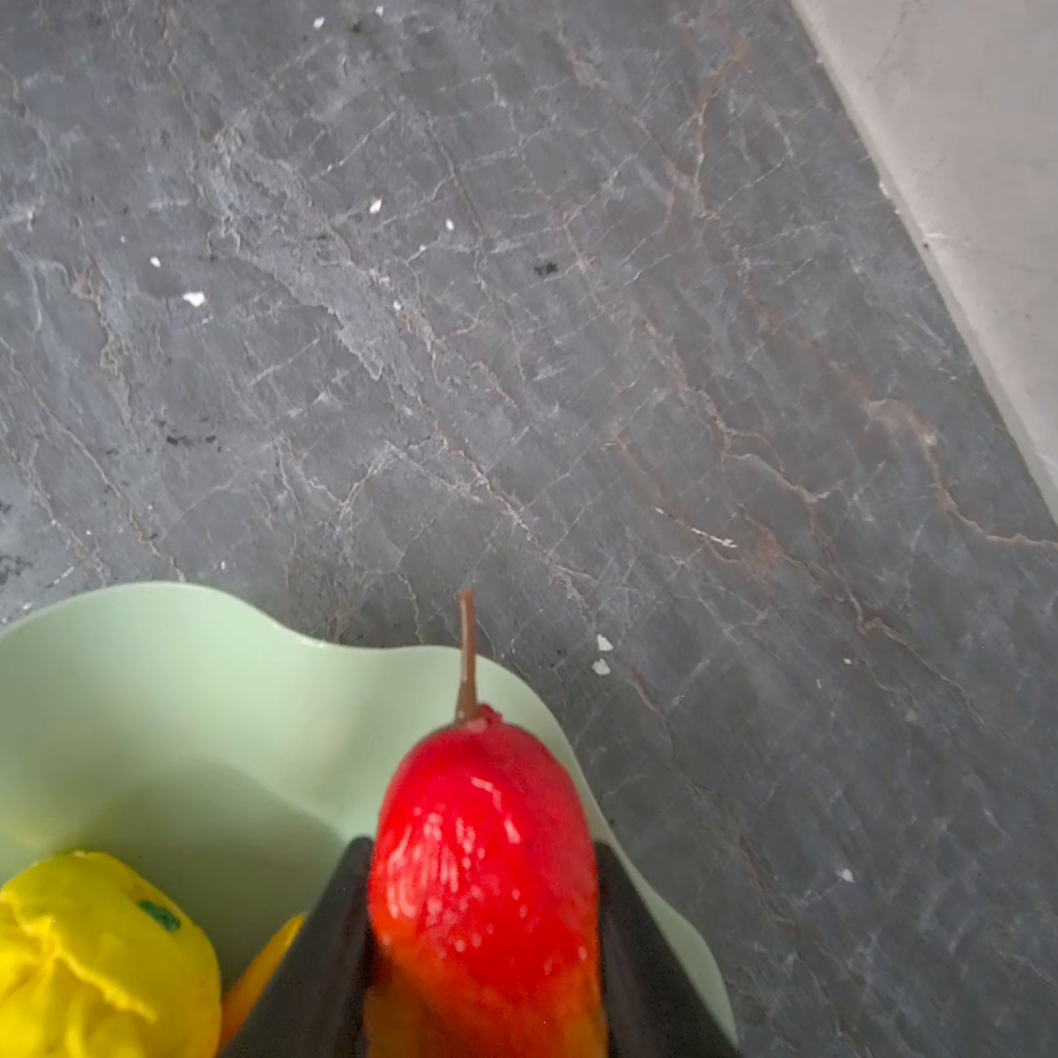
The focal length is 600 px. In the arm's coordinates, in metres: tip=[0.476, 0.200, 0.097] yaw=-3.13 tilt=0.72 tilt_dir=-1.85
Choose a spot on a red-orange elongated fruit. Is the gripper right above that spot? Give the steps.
Red-orange elongated fruit: at (487, 805)
Going straight down, the gripper lands at: (487, 864)
Error right in the image: about -0.007 m
Error up in the image: about 0.014 m
Image right, in the arm's axes = (cos(yaw), sin(yaw)) = (cos(-3.13), sin(-3.13)) = (-1.000, -0.012)
Image up, in the arm's axes = (-sin(yaw), cos(yaw)) = (0.012, -1.000)
Move = error right * image right + error up * image up = -0.007 * (-1.000, -0.012) + 0.014 * (0.012, -1.000) = (0.007, -0.014) m
Target = tip + move = (0.476, 0.200) + (0.007, -0.014) = (0.483, 0.186) m
Length of the move = sqrt(0.007^2 + (-0.014)^2) = 0.016 m
Lined up (within 0.02 m)? 0.016 < 0.02, so yes
